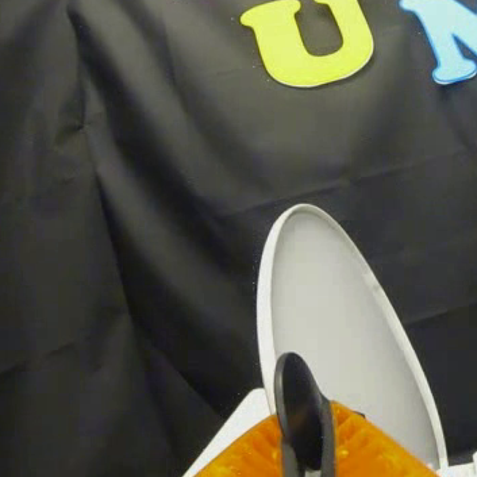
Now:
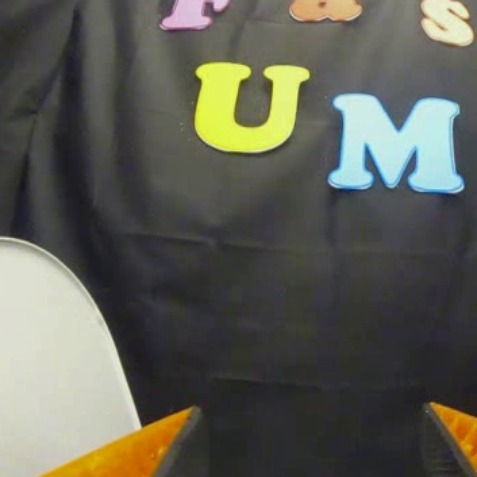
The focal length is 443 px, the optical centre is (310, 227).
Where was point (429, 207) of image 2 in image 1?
out of view
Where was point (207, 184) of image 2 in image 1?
[312, 126]
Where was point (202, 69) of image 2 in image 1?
[246, 17]
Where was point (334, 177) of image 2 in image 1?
[439, 75]
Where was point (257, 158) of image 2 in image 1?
[351, 82]
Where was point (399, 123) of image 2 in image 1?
[473, 7]
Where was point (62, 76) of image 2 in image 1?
[92, 79]
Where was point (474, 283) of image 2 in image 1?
out of view
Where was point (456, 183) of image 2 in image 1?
out of view
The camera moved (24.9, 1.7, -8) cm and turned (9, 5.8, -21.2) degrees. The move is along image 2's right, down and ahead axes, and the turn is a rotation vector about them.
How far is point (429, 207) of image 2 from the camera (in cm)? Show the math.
Same point in image 1: out of view, so can't triangulate
Estimated depth ≈ 113.3 cm
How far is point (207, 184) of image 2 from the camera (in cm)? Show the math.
Same point in image 1: (312, 126)
Lens distortion: too large to triangulate
Estimated depth ≈ 112.1 cm
